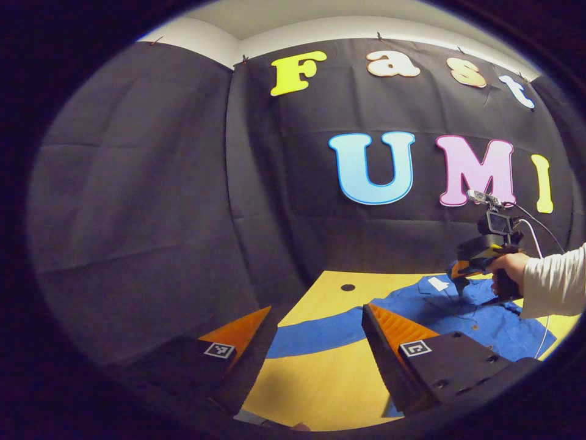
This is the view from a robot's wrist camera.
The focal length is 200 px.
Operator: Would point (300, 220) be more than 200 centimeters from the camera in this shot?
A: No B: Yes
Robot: A
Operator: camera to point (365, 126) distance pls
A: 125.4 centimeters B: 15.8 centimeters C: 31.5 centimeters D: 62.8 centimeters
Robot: D
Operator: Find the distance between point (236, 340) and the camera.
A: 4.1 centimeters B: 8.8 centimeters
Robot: B
